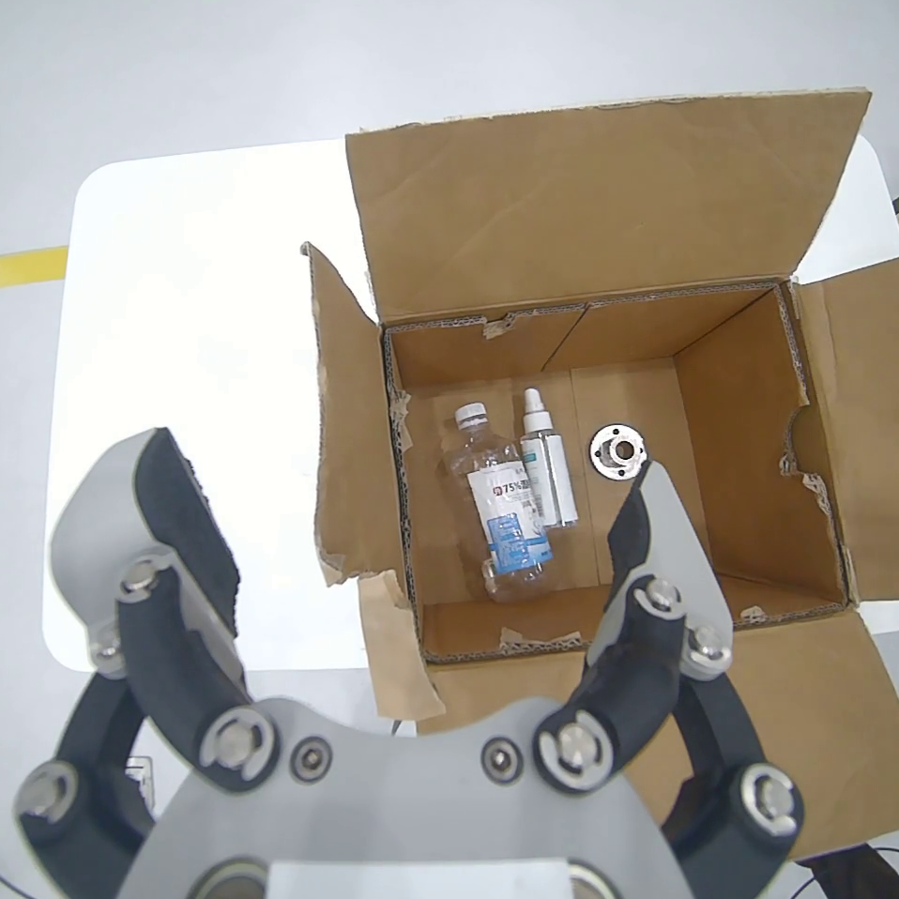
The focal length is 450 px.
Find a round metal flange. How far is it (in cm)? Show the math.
Position in the image: (617, 448)
Endpoints: (589, 451), (646, 451)
Size in pixels = 646 - 589 = 57 px
Real size ≈ 5.5 cm
Distance = focal length · real size / size in pixels = 450 · 5.5 / 57 = 43.4 cm
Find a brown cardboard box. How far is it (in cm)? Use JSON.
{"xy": [838, 434], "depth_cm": 29.5}
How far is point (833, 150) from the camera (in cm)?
24.8
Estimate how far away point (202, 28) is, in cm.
126.8
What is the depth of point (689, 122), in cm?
23.3
